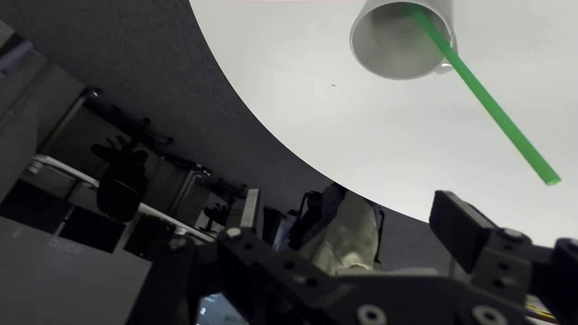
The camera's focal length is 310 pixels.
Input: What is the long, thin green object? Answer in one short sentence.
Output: It is a straw.
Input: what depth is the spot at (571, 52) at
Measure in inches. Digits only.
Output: 13.2
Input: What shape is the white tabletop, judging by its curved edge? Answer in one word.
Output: Round
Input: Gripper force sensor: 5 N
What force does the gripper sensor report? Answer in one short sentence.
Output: The gripper sensor reports a force of 5 N.
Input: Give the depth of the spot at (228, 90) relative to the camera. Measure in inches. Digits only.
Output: 87.9
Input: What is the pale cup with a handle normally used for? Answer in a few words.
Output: Holding drinks
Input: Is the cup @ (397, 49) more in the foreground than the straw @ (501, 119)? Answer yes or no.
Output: no
